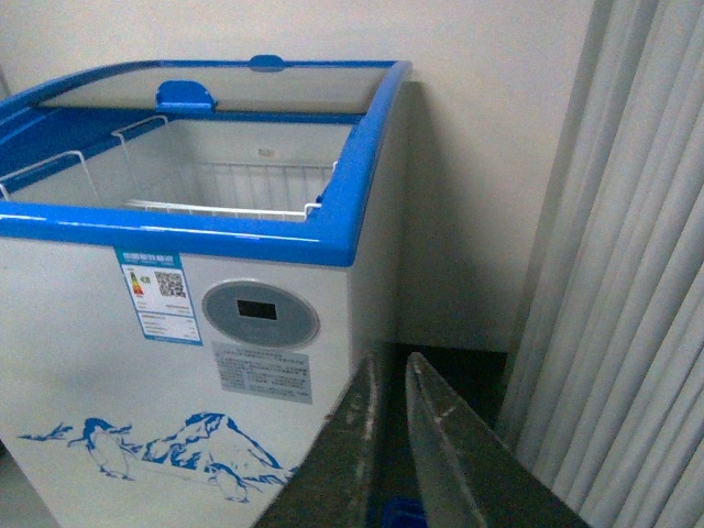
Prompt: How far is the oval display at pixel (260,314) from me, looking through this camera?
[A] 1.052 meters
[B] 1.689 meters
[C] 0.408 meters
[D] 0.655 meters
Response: C

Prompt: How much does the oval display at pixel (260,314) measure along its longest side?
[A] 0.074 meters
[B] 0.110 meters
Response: B

